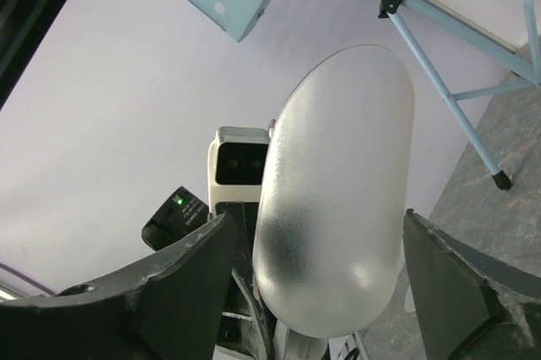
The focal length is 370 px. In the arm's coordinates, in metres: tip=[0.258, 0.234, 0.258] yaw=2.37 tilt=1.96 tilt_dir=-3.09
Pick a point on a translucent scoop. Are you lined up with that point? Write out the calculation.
Translucent scoop: at (327, 242)
Going straight down, the gripper lands at: (386, 261)
Offset right in the picture ≈ -0.003 m
Offset up in the picture ≈ -0.010 m (measured parallel to the ground, though from here the point appears above the landing spot)
Picture right, in the arm's axes = (cos(yaw), sin(yaw)) = (cos(2.37), sin(2.37)) = (-0.717, 0.697)
Picture up, in the arm's axes = (-sin(yaw), cos(yaw)) = (-0.697, -0.717)
Move = offset right × picture right + offset up × picture up = -0.003 × (-0.717, 0.697) + (-0.010) × (-0.697, -0.717) = (0.009, 0.005) m
Target = tip + move = (0.258, 0.234) + (0.009, 0.005) = (0.267, 0.239) m
Length of the move = √(0.009² + 0.005²) = 0.010 m
Lined up (within 0.02 m)? 0.010 < 0.02, so yes
